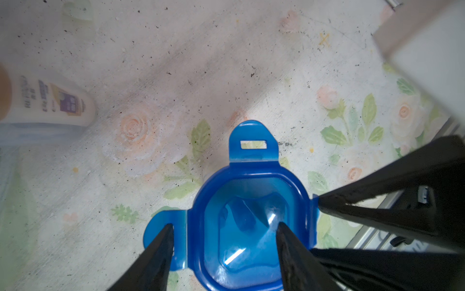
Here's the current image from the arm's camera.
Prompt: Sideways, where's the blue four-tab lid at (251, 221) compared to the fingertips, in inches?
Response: Right 0.6 inches

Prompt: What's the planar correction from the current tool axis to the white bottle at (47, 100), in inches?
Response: Left 6.3 inches / up 2.1 inches

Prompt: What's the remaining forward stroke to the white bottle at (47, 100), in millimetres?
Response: Approx. 82 millimetres

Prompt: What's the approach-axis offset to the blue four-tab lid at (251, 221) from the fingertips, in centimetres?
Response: Approx. 0.8 centimetres

